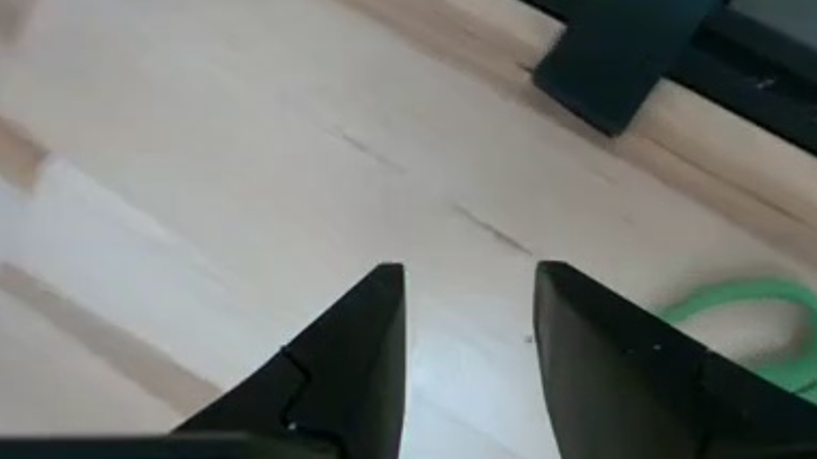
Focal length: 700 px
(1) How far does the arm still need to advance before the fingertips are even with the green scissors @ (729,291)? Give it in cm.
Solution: Approx. 5.2 cm
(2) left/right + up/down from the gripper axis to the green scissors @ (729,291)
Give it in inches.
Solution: 2.6 in right, 1.2 in down
